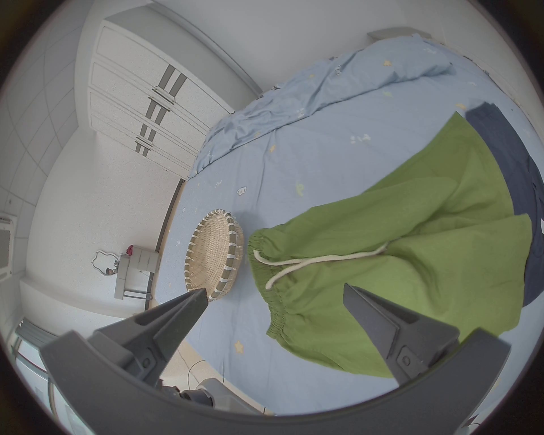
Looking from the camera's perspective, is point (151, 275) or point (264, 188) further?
point (151, 275)

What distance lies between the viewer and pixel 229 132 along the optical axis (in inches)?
27.89

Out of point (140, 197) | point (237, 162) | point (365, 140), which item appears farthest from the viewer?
point (140, 197)

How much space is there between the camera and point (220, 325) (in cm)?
35.5

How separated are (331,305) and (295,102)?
2.094 feet

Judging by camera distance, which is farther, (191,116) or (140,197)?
(140,197)

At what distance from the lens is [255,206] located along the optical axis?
0.442 metres

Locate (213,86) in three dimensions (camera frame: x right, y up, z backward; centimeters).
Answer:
(-43.8, 100.1, -84.5)

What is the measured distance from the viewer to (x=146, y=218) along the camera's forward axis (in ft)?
7.377

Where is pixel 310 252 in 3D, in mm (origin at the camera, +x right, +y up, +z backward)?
(57, -51, -205)

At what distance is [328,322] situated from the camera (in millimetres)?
204

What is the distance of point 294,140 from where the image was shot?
0.449 meters

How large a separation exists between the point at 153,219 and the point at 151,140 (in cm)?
167.7

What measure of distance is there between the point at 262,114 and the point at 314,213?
0.592m

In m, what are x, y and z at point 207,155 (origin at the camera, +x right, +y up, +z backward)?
(-0.405, 0.394, -0.852)

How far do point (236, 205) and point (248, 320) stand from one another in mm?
360

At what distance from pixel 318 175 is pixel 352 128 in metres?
0.172

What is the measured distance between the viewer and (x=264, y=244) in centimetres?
21.7

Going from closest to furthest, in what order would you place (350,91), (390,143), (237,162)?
(390,143) < (350,91) < (237,162)

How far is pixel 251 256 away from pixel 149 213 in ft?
10.006

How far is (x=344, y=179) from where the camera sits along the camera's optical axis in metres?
0.296

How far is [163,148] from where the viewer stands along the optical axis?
1.423m
